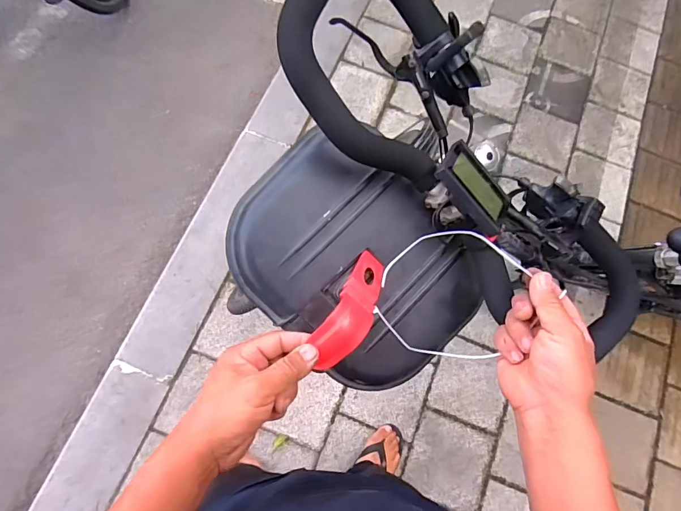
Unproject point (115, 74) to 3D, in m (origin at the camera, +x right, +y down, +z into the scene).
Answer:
(-1.025, -0.826, 1.963)

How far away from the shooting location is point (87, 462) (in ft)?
4.040

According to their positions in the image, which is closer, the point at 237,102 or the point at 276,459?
the point at 276,459

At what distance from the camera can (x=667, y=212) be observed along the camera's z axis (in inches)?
60.67

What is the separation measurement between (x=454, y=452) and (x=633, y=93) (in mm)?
1621

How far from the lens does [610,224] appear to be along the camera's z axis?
60.19 inches

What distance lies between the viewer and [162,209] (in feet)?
5.585

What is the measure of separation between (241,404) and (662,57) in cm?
225.8

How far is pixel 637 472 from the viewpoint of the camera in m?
1.300

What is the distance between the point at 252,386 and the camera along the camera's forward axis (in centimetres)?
36.7

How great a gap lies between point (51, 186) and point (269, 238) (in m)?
1.721

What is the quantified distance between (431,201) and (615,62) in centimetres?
179.6

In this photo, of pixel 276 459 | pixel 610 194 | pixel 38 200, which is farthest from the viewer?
pixel 38 200

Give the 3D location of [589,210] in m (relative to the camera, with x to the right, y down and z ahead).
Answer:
(0.303, -0.055, 0.497)

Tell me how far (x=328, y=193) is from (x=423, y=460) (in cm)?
106.5

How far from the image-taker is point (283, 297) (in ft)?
1.634

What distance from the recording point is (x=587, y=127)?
164.5cm

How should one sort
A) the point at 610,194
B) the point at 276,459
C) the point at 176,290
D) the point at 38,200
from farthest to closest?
the point at 38,200 → the point at 610,194 → the point at 176,290 → the point at 276,459

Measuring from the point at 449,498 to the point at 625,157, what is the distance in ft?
4.655

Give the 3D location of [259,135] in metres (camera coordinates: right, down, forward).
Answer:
(-0.302, -0.451, 1.593)

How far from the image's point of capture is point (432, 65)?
0.456 m

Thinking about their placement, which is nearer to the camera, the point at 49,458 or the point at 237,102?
the point at 49,458
